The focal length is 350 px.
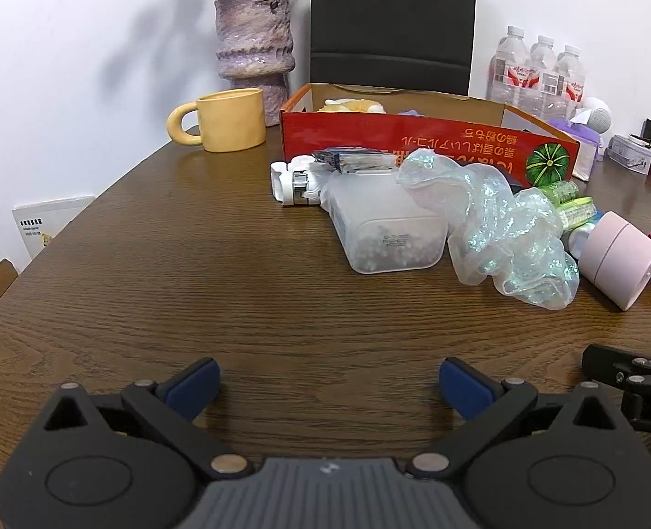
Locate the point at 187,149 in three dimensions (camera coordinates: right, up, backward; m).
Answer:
(-0.207, 0.174, -0.471)

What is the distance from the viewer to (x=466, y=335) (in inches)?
6.91

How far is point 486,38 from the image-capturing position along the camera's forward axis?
51.1 cm

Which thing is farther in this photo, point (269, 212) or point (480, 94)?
point (480, 94)

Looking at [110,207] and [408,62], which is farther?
[408,62]

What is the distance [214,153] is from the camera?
440 millimetres

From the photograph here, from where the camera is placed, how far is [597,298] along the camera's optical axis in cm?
19.5

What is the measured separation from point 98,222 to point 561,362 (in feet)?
1.33

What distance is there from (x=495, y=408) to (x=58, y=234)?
39.5 centimetres

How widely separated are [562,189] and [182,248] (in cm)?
35.2

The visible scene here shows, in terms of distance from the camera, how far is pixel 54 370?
150 mm

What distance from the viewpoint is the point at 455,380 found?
0.12 m

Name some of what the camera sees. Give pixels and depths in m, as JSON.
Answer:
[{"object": "plastic tub", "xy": [384, 226], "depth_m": 0.201}]

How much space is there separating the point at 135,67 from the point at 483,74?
0.72m

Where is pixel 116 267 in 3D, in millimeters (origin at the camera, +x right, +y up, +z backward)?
(-162, -1, -232)

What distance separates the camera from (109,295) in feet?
0.68

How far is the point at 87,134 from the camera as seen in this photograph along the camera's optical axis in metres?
0.66

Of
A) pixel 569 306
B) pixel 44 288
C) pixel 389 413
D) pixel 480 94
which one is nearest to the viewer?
pixel 389 413
